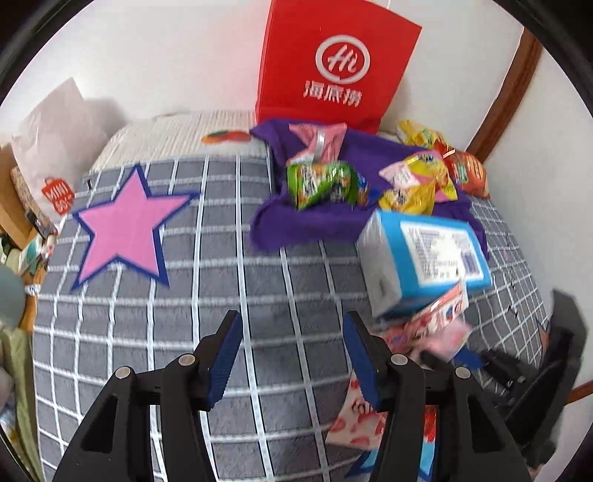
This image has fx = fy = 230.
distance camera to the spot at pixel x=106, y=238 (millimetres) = 192
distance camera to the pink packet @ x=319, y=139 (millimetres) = 255
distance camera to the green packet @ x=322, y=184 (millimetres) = 227
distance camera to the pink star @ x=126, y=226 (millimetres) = 205
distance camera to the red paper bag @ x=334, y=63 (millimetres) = 242
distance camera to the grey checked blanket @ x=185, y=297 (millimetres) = 183
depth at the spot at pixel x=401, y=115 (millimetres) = 441
